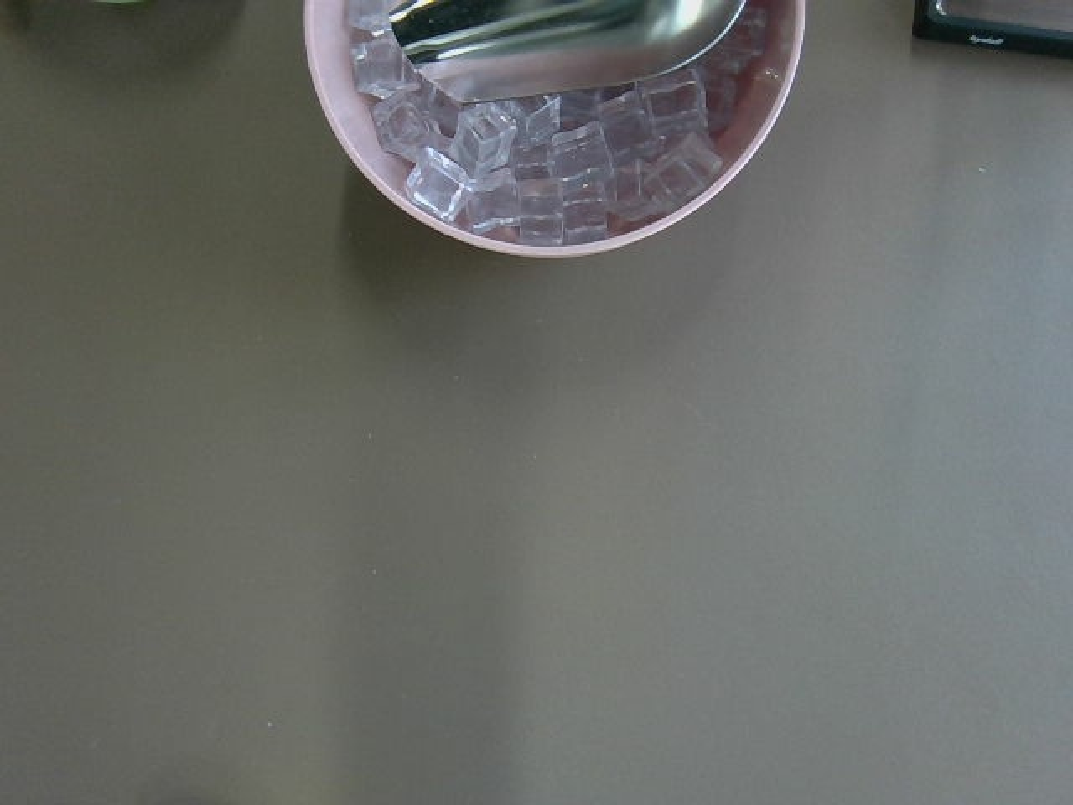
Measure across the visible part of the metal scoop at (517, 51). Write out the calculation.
True size ~ 12.3 cm
Edge pixels: (404, 51), (704, 51)
Size in the image = 704 - 404 = 300 px
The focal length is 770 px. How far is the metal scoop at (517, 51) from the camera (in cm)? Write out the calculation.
Depth = focal length * true size / size in the image = 770 * 12.3 / 300 = 31.6 cm
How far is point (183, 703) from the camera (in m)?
0.40
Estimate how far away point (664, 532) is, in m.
0.39
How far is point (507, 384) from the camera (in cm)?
39.4
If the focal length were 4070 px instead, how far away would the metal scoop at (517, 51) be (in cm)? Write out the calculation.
Depth = focal length * true size / size in the image = 4070 * 12.3 / 300 = 166.9 cm
